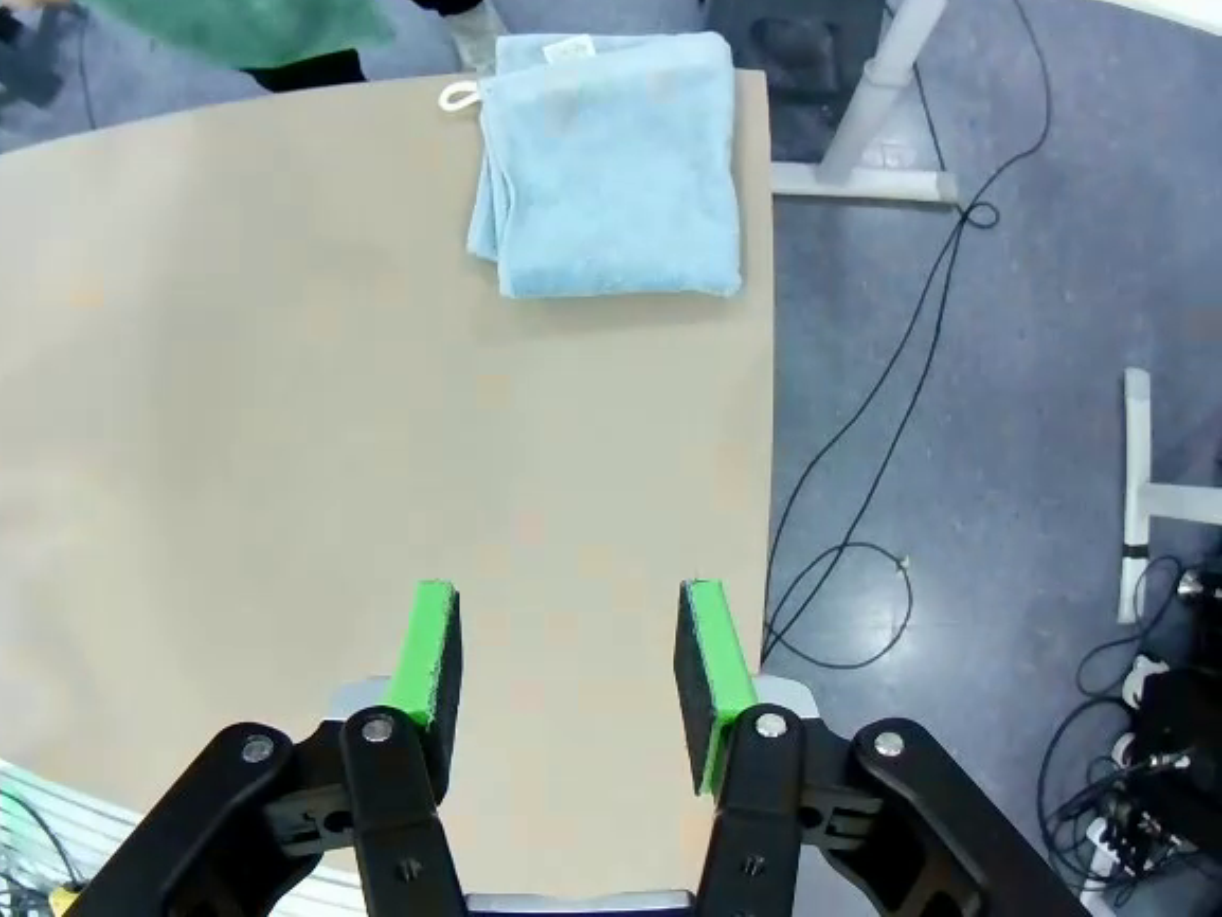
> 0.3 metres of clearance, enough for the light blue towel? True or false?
true
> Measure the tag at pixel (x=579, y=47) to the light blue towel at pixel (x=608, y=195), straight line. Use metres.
~0.105 metres
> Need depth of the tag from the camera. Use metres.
~0.465 metres
